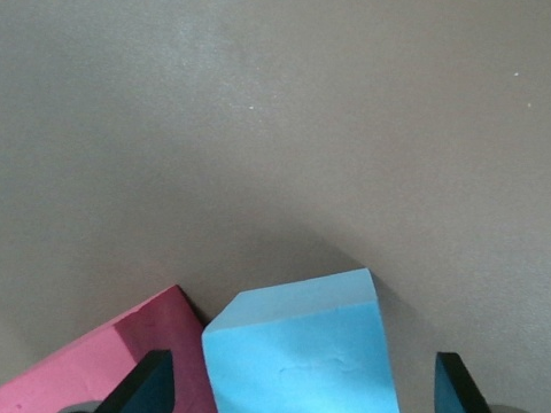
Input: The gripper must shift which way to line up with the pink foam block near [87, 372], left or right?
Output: left
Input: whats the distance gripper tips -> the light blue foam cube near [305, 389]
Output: 1.7 cm
